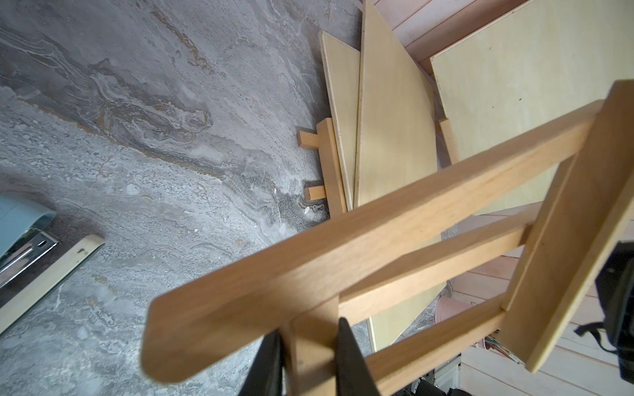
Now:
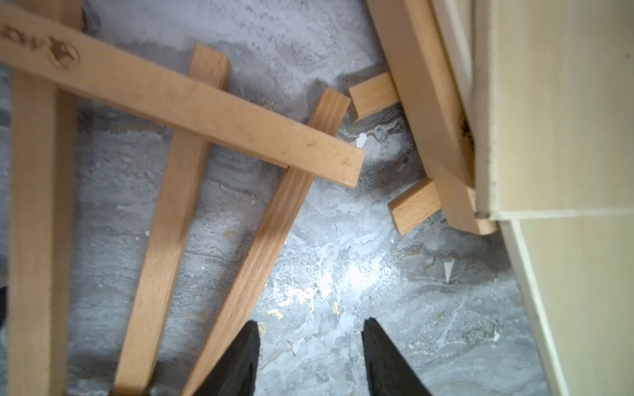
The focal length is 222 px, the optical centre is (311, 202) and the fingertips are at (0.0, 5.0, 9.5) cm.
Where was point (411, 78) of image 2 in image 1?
[332, 192]
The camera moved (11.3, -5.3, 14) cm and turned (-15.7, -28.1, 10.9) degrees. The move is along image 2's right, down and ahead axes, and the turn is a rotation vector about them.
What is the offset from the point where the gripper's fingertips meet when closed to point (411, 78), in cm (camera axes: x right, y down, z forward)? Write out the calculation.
Same point in image 1: (332, 192)
Lens distortion: small
With the camera's turn undone = (332, 192) rotated by (15.7, 28.1, -10.9) degrees = (453, 102)
Disparity in x = 453 - 411 = 42 px
Pixels from centre = 453 - 311 = 142 px
Depth = (focal length * move right - pixels from centre * move ahead) / disparity = (222 * 11.3 - 142 * 14) / 42 = (2508.6 - 1988) / 42 = 520.6 / 42 = 12.4 cm
Right of the camera ≈ 5.6 cm
Down from the camera ≈ -6.5 cm
From the fingertips = (right, down, depth) - fingertips = (5.6, -6.5, 12.4) - (0.0, 5.0, 9.5) = (5.6, -11.5, 2.9) cm
Is that point where the fingertips would close? no
